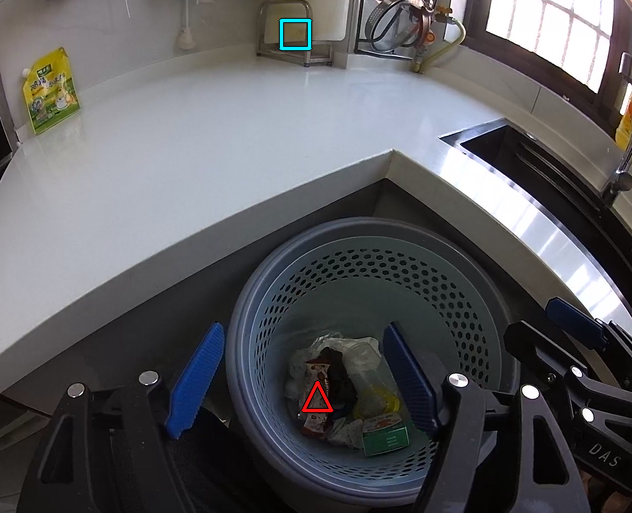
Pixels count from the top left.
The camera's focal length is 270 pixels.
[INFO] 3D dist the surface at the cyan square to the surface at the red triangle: 72.0 cm
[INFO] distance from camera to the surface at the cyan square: 46.4 cm
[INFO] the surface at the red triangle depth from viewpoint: 35.6 cm
